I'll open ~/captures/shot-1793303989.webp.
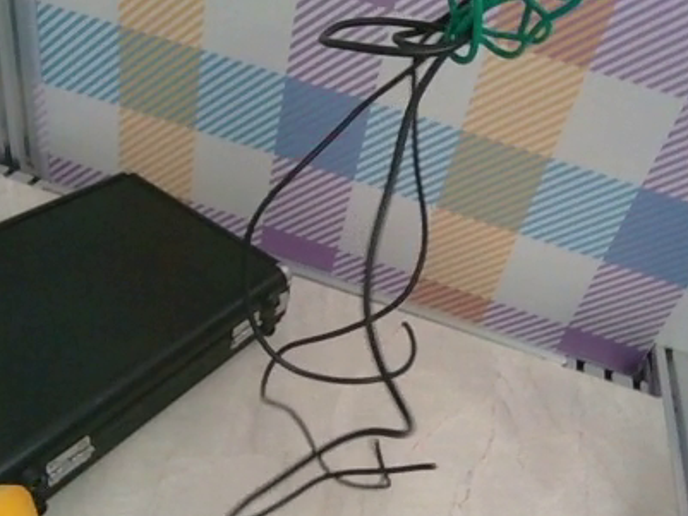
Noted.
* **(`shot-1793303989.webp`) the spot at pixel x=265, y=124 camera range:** 69 cm
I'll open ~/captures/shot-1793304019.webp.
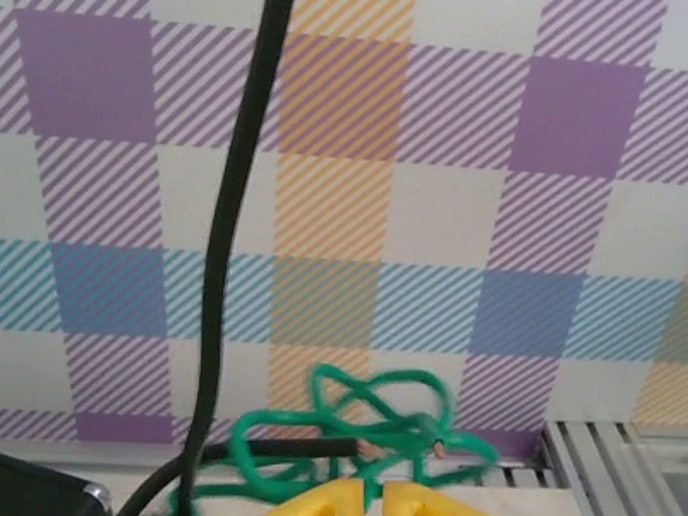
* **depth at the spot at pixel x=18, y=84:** 47 cm
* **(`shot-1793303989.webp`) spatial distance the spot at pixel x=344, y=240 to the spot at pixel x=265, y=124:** 15 cm
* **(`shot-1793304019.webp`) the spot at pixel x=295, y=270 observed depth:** 55 cm
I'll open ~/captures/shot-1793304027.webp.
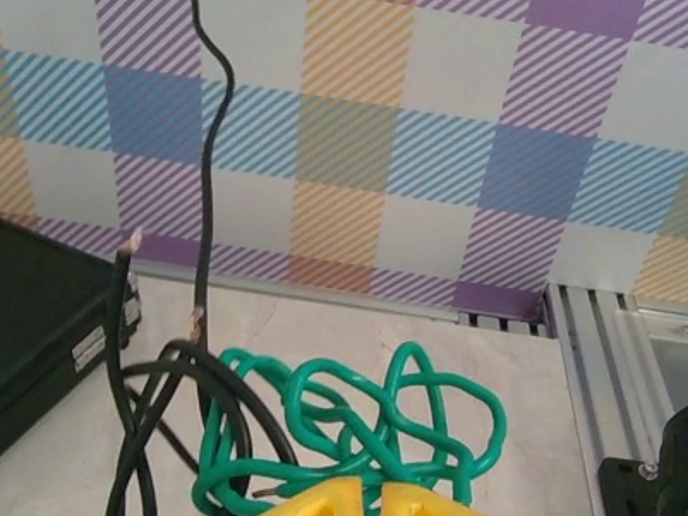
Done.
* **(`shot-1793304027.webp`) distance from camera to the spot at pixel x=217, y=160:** 64 cm
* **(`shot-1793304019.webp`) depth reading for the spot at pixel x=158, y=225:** 53 cm
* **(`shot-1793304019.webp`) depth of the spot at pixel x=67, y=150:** 50 cm
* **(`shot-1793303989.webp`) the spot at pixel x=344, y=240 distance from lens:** 74 cm
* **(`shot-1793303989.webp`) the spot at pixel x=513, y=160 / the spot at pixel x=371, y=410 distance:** 27 cm
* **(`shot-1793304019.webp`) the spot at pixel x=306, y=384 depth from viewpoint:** 61 cm
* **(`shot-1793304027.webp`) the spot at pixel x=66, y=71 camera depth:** 60 cm
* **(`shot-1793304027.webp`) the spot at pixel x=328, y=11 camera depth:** 55 cm
